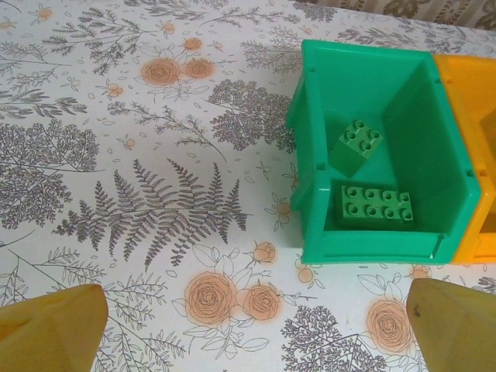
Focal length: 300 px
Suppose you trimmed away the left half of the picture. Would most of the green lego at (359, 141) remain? yes
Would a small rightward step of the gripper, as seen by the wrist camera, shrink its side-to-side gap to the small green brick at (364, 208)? yes
